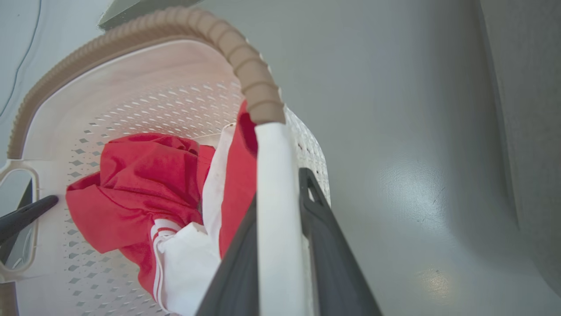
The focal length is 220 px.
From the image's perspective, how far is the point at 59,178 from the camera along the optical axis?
210mm

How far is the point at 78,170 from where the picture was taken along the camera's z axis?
0.218 m

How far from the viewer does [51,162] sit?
0.206 metres

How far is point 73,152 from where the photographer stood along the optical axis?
0.215 m

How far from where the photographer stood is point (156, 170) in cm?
21.1
